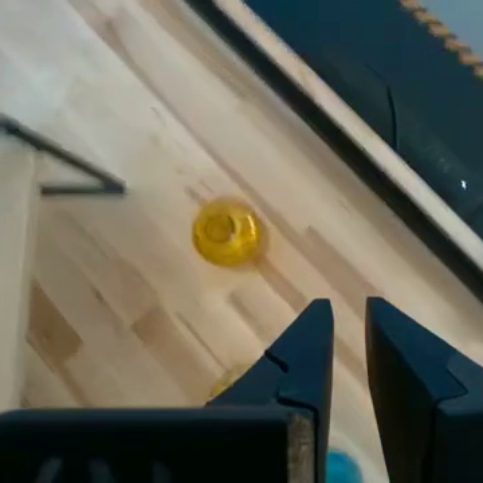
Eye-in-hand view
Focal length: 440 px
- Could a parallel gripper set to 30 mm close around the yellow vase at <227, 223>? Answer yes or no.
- No.
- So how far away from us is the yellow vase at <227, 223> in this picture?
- That's 354 mm.
